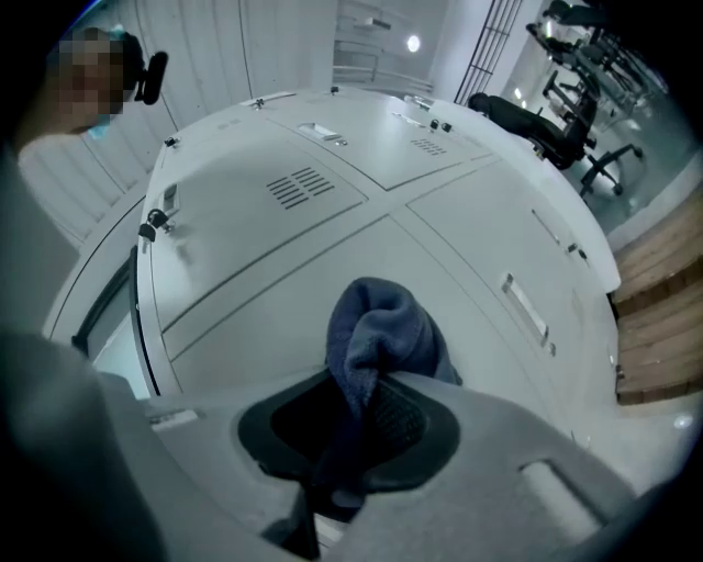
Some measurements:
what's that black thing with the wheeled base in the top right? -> an office chair
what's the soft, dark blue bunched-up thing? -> it's a cloth, maybe a towel, held in the gripper.
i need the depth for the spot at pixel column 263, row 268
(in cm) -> about 13.7 centimeters
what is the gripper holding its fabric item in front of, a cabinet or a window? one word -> cabinet
